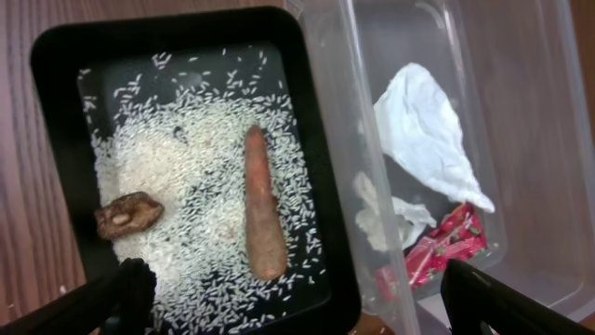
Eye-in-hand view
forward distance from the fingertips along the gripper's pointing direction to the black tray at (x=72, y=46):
16 centimetres
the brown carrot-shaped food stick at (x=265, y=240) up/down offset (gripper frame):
down by 8 centimetres
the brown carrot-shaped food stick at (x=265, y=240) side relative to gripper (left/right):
left
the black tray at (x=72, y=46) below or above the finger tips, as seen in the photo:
above
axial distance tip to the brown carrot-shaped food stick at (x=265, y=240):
12 centimetres
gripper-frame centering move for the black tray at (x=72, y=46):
left by 16 centimetres, then up by 6 centimetres
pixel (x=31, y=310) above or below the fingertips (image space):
below
